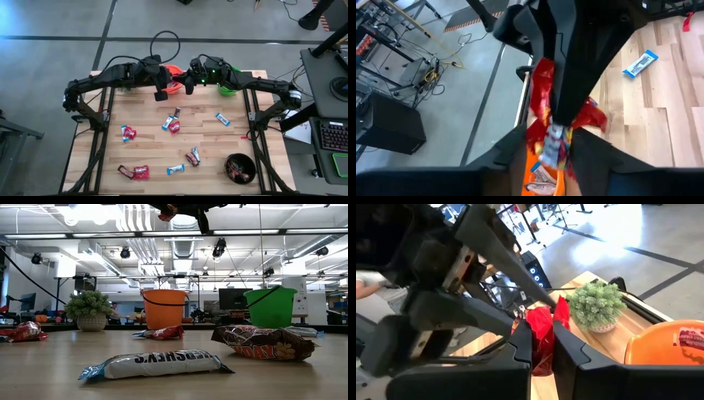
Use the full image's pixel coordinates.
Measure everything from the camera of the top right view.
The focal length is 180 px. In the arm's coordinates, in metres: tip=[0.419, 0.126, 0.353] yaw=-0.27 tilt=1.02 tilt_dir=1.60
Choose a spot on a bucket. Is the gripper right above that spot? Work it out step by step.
Bucket: at (541, 179)
Where the gripper would land: (547, 130)
Gap right in the picture ≈ -0.146 m
Gap up in the picture ≈ 0.034 m (measured in the arm's xy plane; from this camera angle, the point appears below the landing spot)
Picture right, in the arm's axes = (cos(yaw), sin(yaw)) = (cos(-0.27), sin(-0.27)) = (0.964, -0.267)
Picture up, in the arm's axes = (-sin(yaw), cos(yaw)) = (0.267, 0.964)
Move = gap right · picture right + gap up · picture up = -0.146 · (0.964, -0.267) + 0.034 · (0.267, 0.964) = (-0.132, 0.072) m
Goal = tip + move = (0.419, 0.126) + (-0.132, 0.072) = (0.287, 0.198) m
Length of the move = √((-0.132)² + 0.072²) = 0.150 m
Lined up (within 0.02 m)? 0.150 ≥ 0.02, so no
